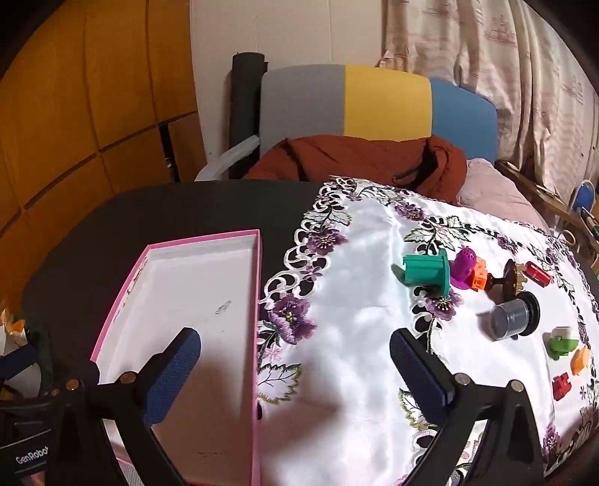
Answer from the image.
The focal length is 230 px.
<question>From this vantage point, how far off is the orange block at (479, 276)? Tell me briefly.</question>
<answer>Estimated at 235 mm.</answer>
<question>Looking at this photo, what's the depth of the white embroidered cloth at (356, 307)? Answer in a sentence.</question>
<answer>That's 242 mm.</answer>
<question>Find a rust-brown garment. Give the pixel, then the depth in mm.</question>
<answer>(359, 157), 687 mm</answer>
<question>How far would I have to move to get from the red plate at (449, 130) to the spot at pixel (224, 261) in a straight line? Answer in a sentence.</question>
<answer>This image doesn't seem to have a red plate in it.</answer>
